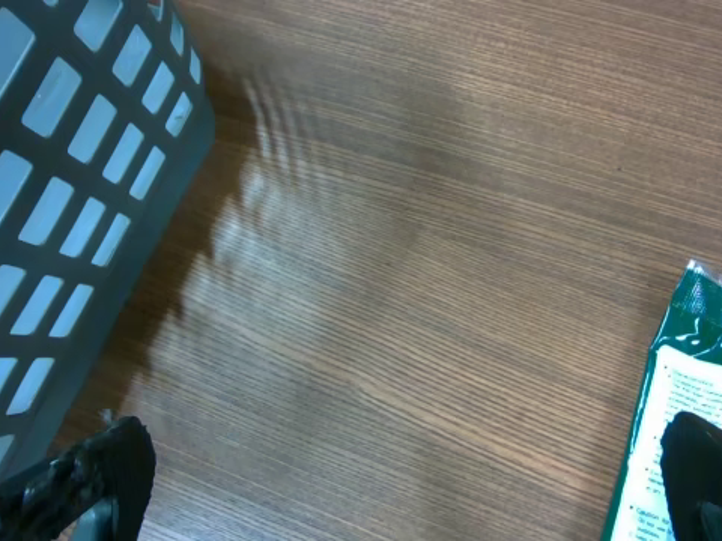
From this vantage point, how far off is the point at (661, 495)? It's about 20.8 cm away.
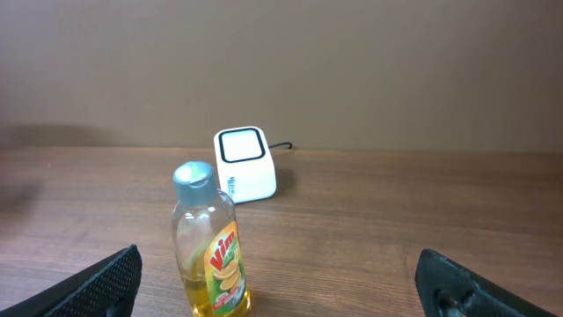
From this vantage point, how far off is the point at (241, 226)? It's about 41.1 cm away.
